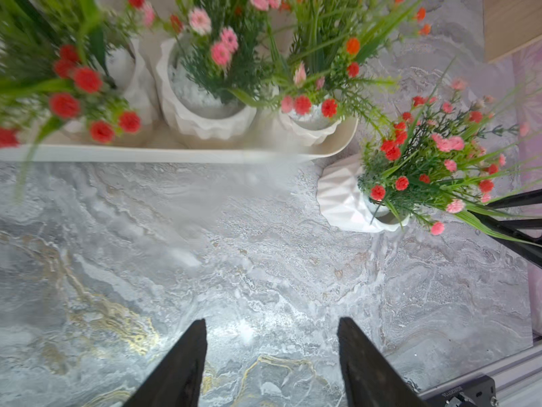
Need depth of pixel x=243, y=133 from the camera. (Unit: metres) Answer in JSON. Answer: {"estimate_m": 0.221}
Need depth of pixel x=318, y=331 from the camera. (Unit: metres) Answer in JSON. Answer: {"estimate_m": 0.301}
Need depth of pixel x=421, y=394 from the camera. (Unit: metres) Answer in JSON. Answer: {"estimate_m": 0.354}
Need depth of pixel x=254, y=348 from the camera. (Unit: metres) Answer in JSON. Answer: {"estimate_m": 0.273}
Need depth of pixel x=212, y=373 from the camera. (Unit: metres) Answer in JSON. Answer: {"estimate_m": 0.257}
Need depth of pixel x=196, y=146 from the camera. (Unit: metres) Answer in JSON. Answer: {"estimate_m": 0.217}
